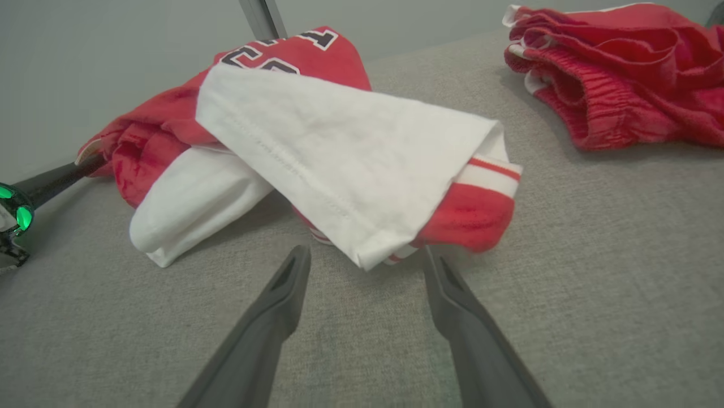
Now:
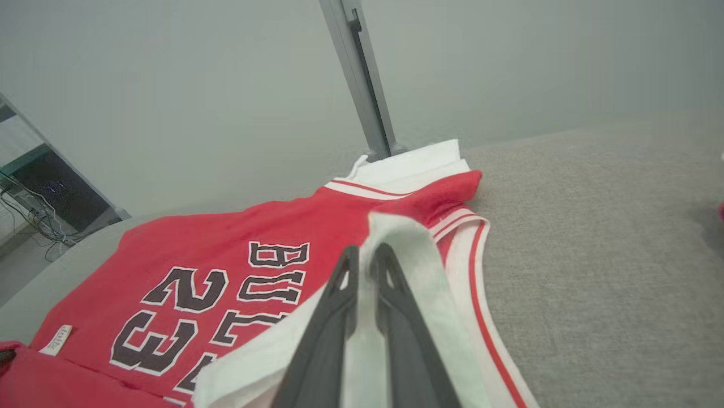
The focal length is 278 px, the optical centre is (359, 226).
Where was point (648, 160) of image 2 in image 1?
[478, 50]
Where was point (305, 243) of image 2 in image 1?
hidden
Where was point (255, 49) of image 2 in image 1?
out of view
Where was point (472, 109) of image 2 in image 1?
[370, 48]
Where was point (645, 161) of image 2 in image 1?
[476, 51]
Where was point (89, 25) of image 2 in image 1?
out of view
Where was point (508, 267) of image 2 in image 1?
hidden
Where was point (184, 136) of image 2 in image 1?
[65, 88]
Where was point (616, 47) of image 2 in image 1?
out of view
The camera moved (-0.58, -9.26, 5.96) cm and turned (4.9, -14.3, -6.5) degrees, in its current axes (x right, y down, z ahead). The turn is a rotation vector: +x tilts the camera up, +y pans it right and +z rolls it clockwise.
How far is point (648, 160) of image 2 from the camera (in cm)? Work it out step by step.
Same point in image 1: (478, 50)
Lens distortion: too large to triangulate
Depth by eye ≈ 20.1 cm
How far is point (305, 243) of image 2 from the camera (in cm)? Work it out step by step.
Same point in image 1: hidden, so can't triangulate
Depth by eye ≈ 23.5 cm
